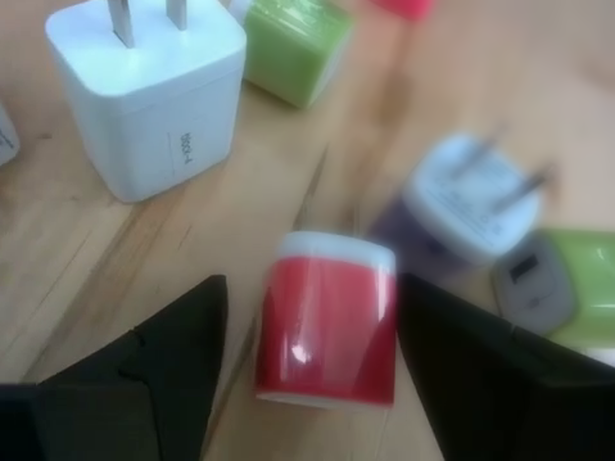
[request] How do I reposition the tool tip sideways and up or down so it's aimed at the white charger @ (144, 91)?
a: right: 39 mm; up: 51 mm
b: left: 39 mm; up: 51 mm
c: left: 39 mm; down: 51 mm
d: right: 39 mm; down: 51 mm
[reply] b
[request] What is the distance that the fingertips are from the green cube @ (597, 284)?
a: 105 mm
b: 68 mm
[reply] b
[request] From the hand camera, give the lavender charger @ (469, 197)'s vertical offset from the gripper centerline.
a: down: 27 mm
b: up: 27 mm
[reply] b
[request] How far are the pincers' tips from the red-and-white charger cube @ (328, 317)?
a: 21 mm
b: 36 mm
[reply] a
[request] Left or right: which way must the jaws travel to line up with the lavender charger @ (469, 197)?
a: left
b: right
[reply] b
